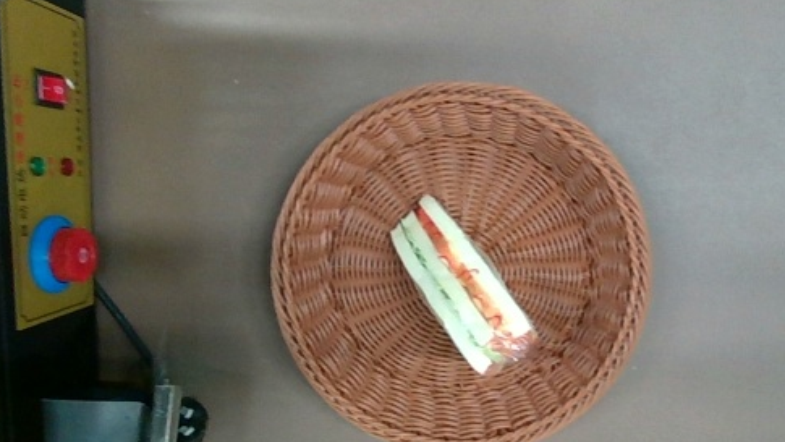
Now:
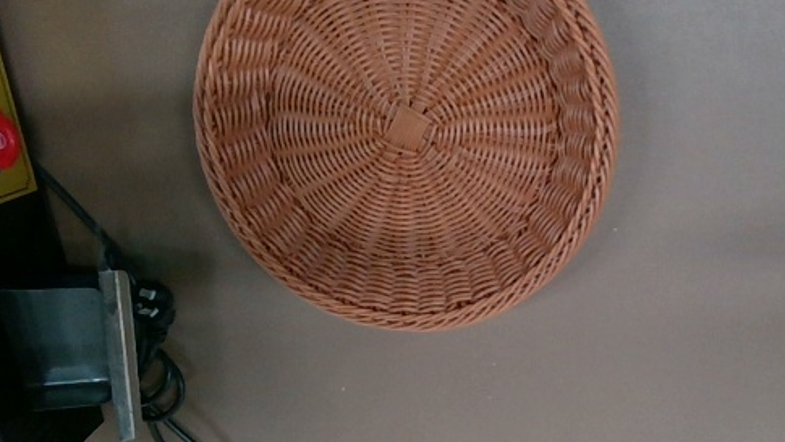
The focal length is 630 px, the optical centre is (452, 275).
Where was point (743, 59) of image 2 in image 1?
[742, 228]
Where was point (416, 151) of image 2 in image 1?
hidden
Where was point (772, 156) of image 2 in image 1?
[767, 309]
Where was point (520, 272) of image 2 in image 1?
[557, 403]
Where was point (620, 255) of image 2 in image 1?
[639, 391]
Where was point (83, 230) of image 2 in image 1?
[125, 346]
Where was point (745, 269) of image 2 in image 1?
[747, 408]
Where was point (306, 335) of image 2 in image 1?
out of view
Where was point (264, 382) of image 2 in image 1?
out of view
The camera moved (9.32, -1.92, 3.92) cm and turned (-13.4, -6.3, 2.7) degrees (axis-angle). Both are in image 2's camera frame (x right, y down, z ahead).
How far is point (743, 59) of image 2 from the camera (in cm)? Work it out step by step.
Match in image 1: (742, 228)
Lens distortion: small
Without the rotation = (742, 228) rotated by (13.4, 6.3, -2.7) degrees = (842, 49)
Shift in x = 842 - 743 = 99 px
Pixels from centre = 842 - 452 = 390 px
Depth = (focal length * move right - pixels from centre * move ahead) / shift = (630 * 9.32 - 390 * 3.92) / 99 = (5871.6 - 1528.8) / 99 = 4342.8 / 99 = 43.9 cm
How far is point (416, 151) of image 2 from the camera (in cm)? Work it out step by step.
Match in image 1: hidden, so can't triangulate
Depth by eye ~ 48.2 cm
